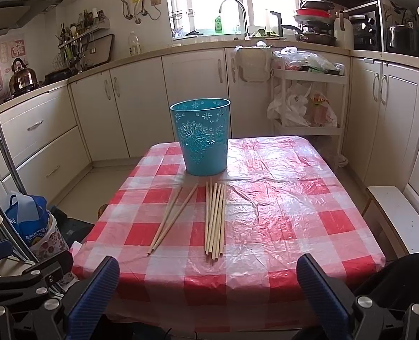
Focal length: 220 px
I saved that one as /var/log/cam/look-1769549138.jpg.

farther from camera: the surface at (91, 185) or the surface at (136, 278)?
The surface at (91, 185), by depth.
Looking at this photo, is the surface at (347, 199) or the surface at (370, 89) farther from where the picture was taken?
The surface at (370, 89).
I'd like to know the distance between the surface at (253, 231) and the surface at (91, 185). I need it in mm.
Somewhere around 1399 millimeters.
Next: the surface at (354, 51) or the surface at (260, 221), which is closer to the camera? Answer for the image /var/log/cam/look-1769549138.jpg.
Should be the surface at (260, 221).
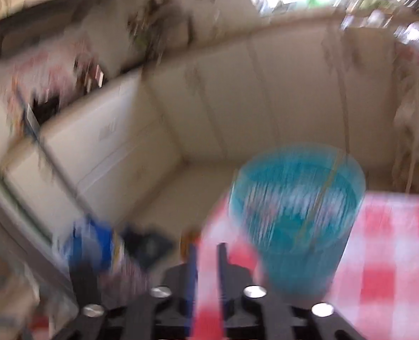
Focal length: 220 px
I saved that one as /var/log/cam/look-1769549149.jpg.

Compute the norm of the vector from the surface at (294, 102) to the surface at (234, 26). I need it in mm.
Best guess: 802 millimeters.
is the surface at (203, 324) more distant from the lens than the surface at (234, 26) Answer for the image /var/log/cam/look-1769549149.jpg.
no
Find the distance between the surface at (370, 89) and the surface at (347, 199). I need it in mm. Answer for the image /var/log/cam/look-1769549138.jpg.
Around 852 millimeters, point to point.
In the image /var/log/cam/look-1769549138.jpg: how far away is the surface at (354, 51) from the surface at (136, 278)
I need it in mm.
Straight line: 1402 millimeters.
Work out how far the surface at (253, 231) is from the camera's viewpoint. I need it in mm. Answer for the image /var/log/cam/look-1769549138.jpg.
Estimated at 331 millimeters.
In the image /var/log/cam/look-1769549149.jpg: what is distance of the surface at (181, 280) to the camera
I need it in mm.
Around 86 millimeters.
